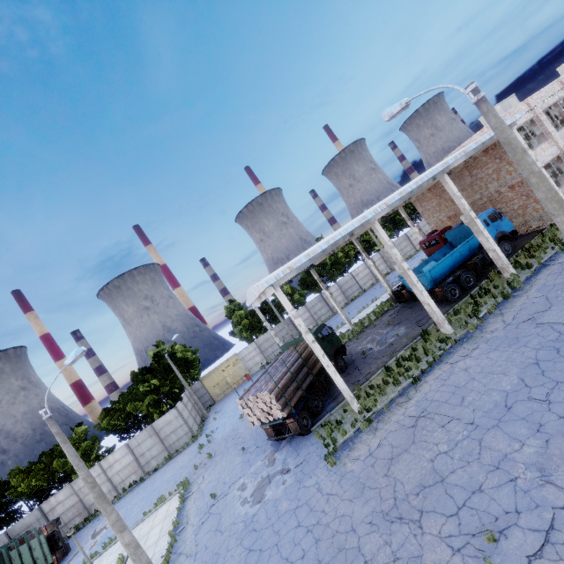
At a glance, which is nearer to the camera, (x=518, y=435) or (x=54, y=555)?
(x=518, y=435)

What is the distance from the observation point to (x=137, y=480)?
1081 inches

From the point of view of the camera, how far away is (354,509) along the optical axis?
9.48 meters

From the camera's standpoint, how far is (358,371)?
18797 millimetres

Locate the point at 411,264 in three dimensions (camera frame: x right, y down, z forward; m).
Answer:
(18.44, -2.44, 40.00)

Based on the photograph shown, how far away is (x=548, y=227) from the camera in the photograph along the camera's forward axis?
21.0m

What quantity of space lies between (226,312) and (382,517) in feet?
153

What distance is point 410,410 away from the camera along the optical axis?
1229 cm

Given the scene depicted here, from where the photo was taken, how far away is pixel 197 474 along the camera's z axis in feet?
66.1

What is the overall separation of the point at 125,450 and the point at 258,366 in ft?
57.6

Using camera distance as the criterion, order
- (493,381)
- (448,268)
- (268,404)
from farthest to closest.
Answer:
(448,268), (268,404), (493,381)

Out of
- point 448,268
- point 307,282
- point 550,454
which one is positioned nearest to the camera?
point 550,454

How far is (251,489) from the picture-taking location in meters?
14.3

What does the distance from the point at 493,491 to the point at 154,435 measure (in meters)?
29.7

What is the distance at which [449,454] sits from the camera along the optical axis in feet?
30.0

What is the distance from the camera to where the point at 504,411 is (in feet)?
30.6

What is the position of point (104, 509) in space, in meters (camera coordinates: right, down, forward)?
(-7.02, 9.01, 11.16)

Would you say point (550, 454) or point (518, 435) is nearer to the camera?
point (550, 454)

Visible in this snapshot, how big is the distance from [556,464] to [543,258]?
14.9 metres

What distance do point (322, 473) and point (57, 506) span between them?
29.2m

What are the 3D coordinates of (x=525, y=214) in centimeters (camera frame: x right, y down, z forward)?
(1928, -533, 2231)

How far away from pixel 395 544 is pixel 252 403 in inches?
372

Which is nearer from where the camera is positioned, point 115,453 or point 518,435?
point 518,435
